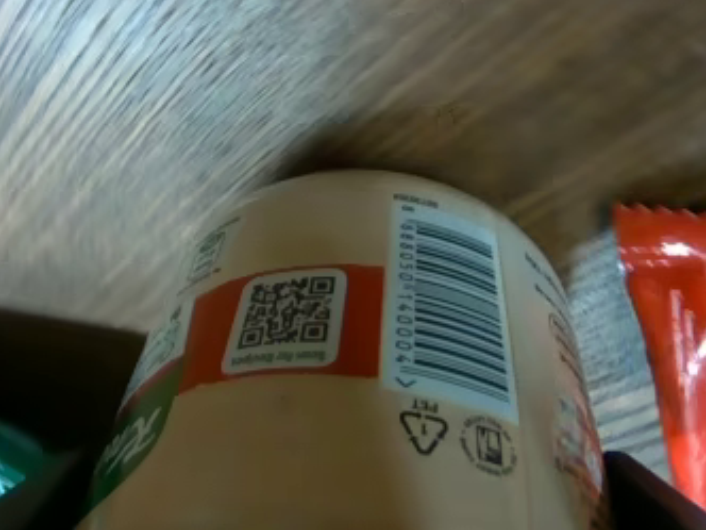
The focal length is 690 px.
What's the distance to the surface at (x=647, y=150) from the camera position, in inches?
Somewhere near 3.8 inches.

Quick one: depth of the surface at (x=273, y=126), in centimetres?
10.8 centimetres or so.

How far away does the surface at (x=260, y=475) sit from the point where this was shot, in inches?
The camera is 2.6 inches from the surface at (x=260, y=475).

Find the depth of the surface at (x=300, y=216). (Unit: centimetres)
9.3 centimetres or so.

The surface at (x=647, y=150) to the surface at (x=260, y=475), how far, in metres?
roughly 0.069 metres

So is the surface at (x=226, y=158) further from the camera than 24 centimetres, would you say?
no

